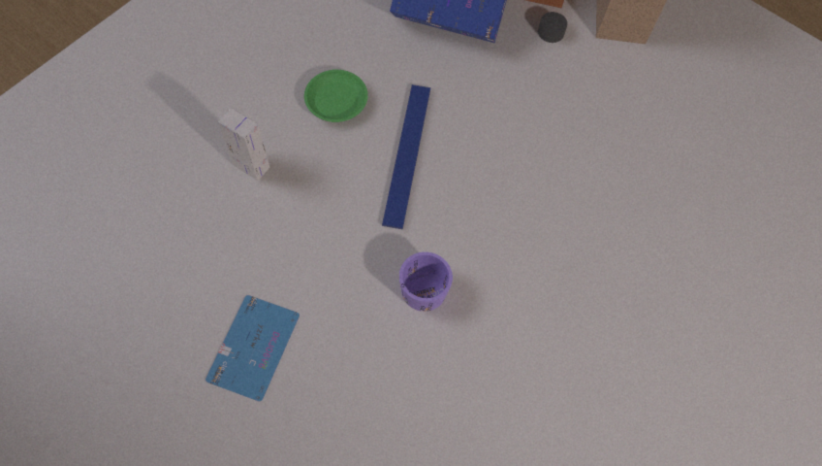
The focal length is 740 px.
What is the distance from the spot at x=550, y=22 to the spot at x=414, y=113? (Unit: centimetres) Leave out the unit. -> 18.8
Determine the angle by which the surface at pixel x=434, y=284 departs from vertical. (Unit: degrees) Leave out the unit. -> 90
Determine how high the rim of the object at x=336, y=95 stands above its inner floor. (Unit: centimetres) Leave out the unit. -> 0.8
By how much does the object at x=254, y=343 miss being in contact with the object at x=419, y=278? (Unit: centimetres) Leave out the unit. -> 9.5
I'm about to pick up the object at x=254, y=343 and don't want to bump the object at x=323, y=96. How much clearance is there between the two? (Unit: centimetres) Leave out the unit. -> 19.6
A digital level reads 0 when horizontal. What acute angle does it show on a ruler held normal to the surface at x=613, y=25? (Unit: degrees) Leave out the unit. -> 0
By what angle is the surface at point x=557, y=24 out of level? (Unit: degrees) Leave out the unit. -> 0
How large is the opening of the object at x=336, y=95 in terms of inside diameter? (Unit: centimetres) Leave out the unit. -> 6.0
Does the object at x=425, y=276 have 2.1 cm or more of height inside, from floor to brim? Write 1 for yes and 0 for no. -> 1
